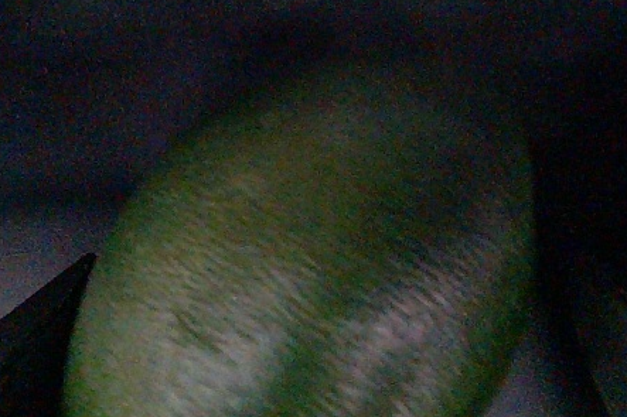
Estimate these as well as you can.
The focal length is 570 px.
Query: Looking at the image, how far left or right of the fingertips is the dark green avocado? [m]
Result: Just about 0.005 m to the left.
